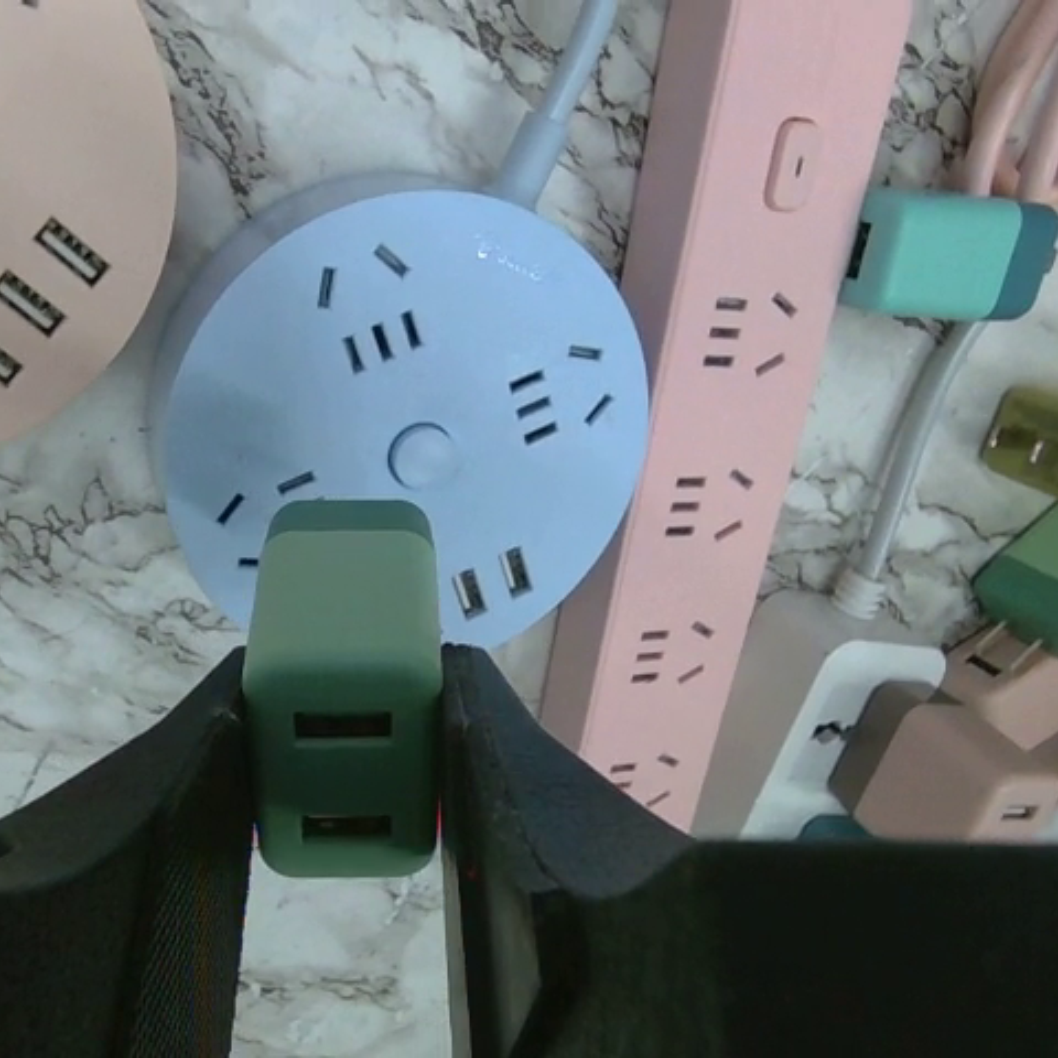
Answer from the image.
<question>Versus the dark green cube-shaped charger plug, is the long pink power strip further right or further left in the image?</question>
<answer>right</answer>
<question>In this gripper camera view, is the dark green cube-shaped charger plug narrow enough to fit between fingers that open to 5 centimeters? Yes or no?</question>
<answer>yes</answer>
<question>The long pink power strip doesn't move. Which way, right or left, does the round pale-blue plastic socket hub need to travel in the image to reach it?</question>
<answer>right</answer>
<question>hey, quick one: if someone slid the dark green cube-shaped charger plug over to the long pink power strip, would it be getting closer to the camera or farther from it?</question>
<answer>farther</answer>
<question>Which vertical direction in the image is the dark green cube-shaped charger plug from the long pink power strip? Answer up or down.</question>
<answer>down</answer>
